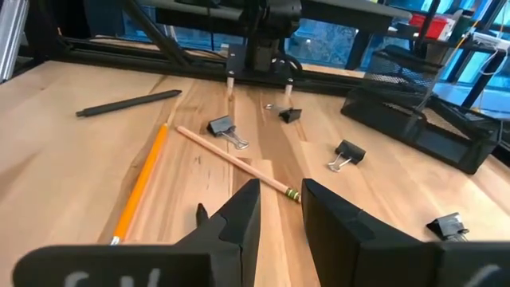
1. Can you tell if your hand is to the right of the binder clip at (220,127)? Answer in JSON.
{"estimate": true}
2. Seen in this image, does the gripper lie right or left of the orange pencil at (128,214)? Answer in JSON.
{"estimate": "right"}
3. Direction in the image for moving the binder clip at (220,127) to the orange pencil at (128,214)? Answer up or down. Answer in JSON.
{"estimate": "down"}
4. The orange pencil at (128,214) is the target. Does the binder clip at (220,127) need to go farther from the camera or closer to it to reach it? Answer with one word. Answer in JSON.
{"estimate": "closer"}
